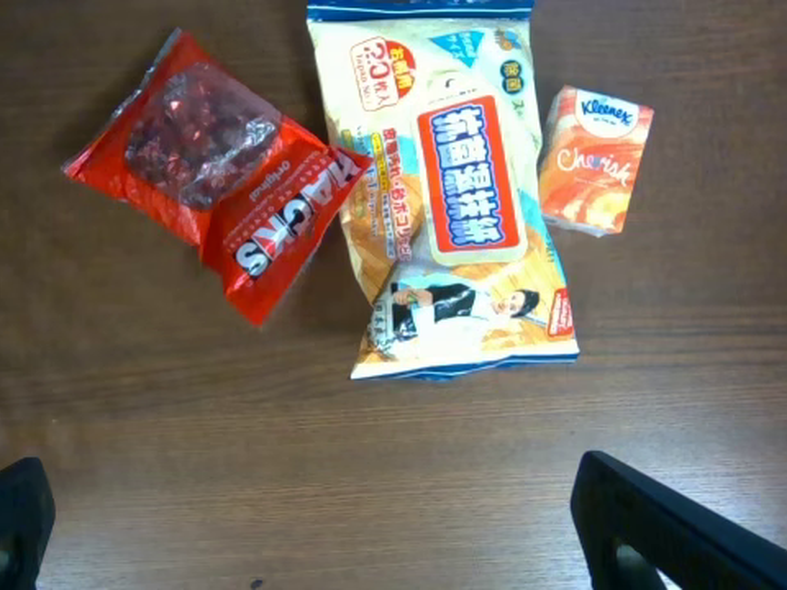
How much more forward travel do the fingers need to be level with the orange tissue pack? A rough figure will do.
9 inches

How should I move, left or right, to get my gripper in line with the snack bag at x=456, y=187?
right

Relative to the gripper's current aim, how far over and up or down is the orange tissue pack? A rough figure will do.
6 inches to the right; 0 inches up

Left/right offset of the red candy bag at x=220, y=177 with respect to the end effector? A rough figure will do.
2 inches to the left

Still short of the snack bag at x=456, y=187 after the jaws advance 4 inches straight ahead?
yes

